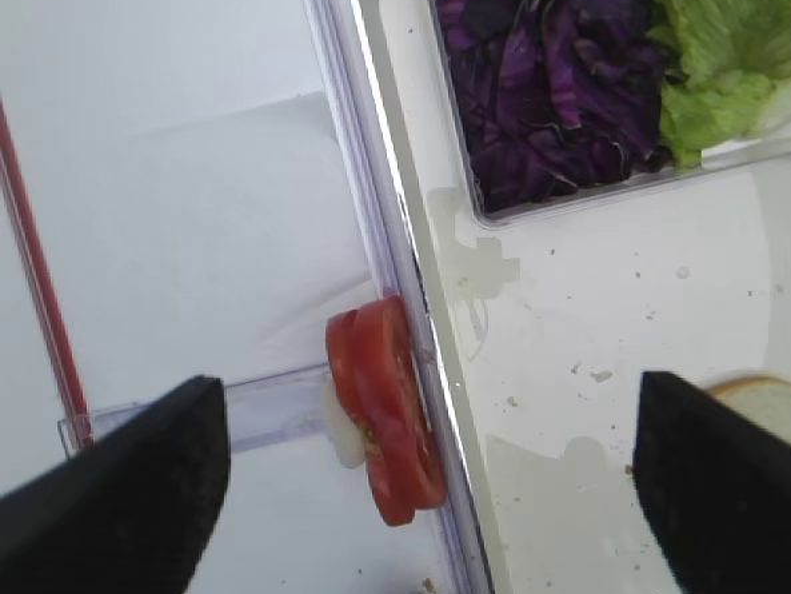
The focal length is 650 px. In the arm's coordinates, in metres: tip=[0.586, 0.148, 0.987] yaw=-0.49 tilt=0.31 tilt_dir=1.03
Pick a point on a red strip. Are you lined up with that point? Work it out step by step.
Red strip: pixel (31, 250)
Spot straight below the gripper: (420, 302)
Gap right in the image ≈ -0.189 m
Gap up in the image ≈ 0.025 m
Image right, in the arm's axes = (cos(yaw), sin(yaw)) = (cos(-0.49), sin(-0.49)) = (0.882, -0.471)
Image up, in the arm's axes = (-sin(yaw), cos(yaw)) = (0.471, 0.882)
Move = gap right * image right + gap up * image up = -0.189 * (0.882, -0.471) + 0.025 * (0.471, 0.882) = (-0.155, 0.111) m
Target = tip + move = (0.586, 0.148) + (-0.155, 0.111) = (0.431, 0.259) m
Length of the move = sqrt((-0.155)^2 + 0.111^2) = 0.191 m
Lined up (within 0.02 m)? 0.191 >= 0.02, so no
